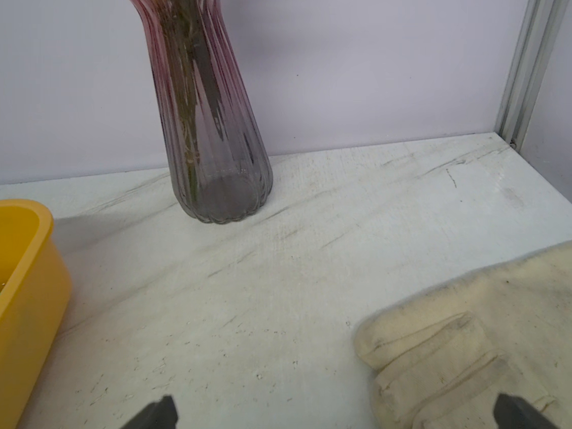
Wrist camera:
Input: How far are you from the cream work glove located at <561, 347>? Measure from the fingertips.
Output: 21.7 centimeters.
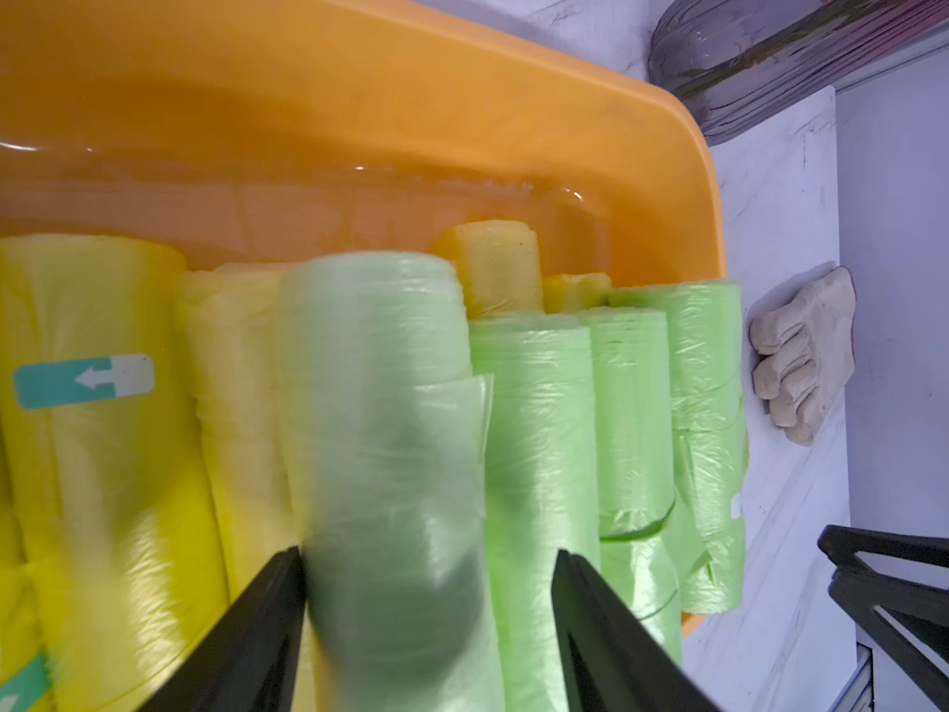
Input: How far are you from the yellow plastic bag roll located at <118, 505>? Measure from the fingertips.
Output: 8.6 centimeters.
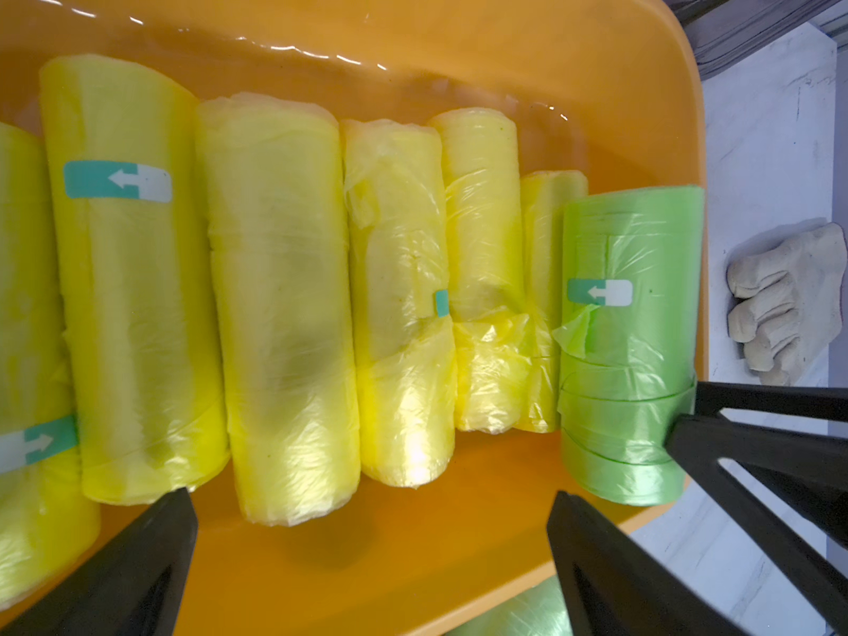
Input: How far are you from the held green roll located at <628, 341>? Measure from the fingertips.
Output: 12.1 centimeters.
